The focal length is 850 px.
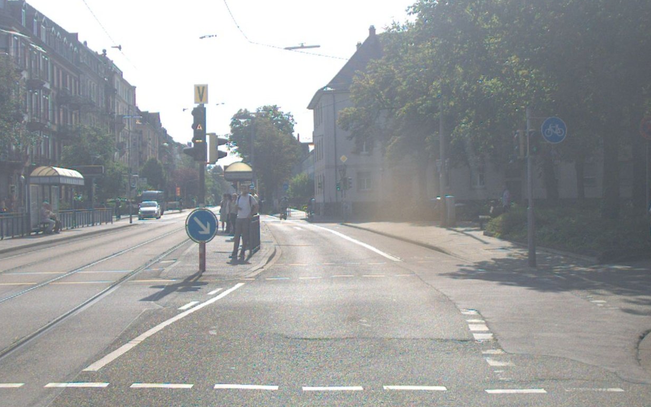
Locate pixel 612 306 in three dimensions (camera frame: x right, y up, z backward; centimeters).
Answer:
(405, -137, -1211)

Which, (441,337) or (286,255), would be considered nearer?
(441,337)

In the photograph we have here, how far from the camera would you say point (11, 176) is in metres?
69.4

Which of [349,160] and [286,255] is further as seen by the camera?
[349,160]

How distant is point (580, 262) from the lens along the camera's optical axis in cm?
2019

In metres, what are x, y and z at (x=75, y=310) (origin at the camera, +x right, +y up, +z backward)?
(-3.56, -1.45, -12.07)

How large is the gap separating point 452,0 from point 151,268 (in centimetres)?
1237

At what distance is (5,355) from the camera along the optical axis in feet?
27.9

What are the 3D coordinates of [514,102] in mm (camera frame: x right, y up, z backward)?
(5528, 2821, -24943)

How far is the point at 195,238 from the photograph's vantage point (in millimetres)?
16806

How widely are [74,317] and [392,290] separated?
560 centimetres

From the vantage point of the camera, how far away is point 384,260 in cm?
2225

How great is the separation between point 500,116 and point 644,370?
17.6m

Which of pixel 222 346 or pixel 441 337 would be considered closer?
pixel 222 346

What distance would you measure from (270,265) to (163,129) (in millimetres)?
4431

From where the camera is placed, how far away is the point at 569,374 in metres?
7.52

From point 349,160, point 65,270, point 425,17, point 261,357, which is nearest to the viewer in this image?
point 261,357

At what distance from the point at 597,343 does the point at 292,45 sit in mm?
31854

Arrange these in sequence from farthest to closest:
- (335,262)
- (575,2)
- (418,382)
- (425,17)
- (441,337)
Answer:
1. (425,17)
2. (575,2)
3. (335,262)
4. (441,337)
5. (418,382)

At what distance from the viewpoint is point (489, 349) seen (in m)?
8.93

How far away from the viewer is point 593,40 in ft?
73.4

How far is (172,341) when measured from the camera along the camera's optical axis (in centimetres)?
921

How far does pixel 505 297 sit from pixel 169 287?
5.81 meters
